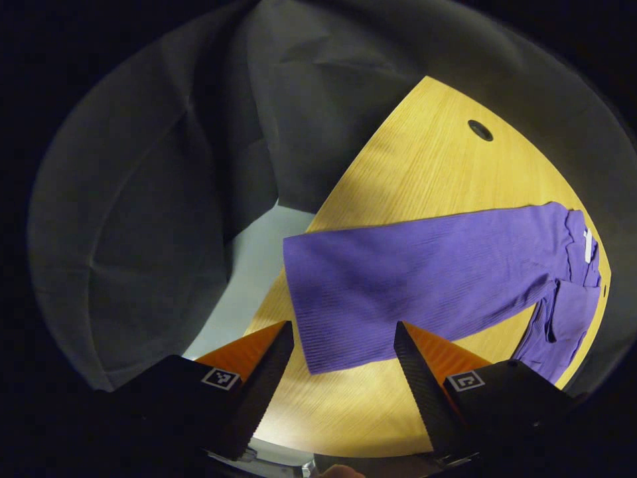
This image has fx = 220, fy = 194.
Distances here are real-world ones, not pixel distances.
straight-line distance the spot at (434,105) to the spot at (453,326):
37.8 centimetres
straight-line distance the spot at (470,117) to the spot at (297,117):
44.2 centimetres
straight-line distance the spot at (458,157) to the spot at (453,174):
4.3 centimetres
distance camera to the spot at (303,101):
45.0 centimetres
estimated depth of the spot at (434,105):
25.1 centimetres
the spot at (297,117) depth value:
50.6 centimetres
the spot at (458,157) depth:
22.4 centimetres
